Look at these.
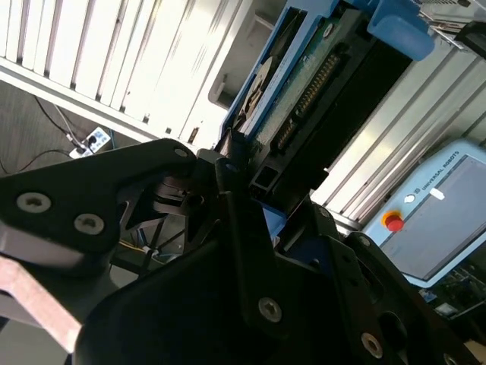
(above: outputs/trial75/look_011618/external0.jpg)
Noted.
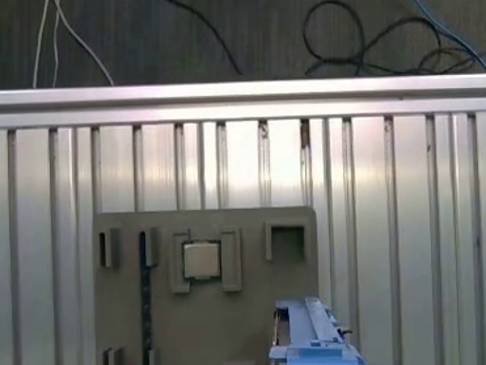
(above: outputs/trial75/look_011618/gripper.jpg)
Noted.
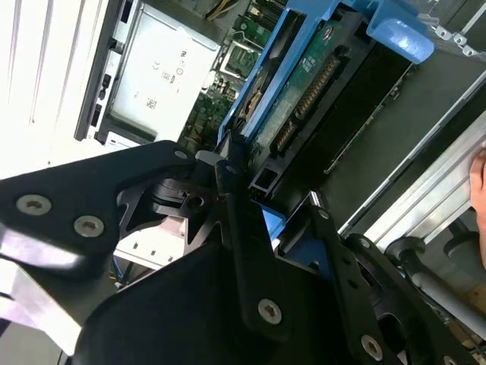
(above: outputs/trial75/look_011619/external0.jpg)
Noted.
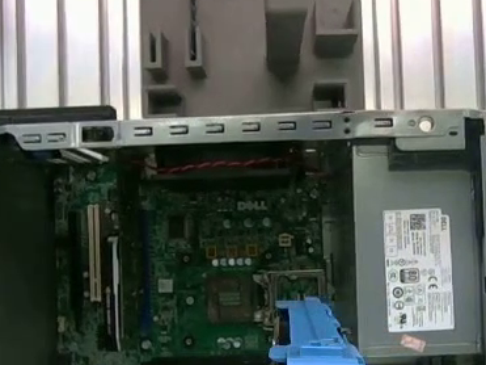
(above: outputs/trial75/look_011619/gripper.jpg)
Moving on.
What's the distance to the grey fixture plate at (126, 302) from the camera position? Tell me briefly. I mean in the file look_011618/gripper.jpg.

The depth is 484 mm.

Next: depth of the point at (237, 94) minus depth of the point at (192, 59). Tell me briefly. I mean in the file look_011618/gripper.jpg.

Around -882 mm, I think.

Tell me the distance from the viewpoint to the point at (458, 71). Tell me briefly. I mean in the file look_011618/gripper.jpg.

Close to 1345 mm.

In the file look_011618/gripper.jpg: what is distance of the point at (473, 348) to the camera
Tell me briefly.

The camera is 466 mm from the point at (473, 348).

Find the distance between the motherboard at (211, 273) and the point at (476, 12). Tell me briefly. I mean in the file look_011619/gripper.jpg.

Approximately 355 mm.

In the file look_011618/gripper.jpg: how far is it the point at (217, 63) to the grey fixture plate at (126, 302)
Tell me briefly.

I get 991 mm.

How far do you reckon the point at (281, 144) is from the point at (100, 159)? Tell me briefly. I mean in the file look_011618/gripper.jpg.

Just about 173 mm.

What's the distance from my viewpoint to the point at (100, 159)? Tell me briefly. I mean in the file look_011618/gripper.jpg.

About 511 mm.

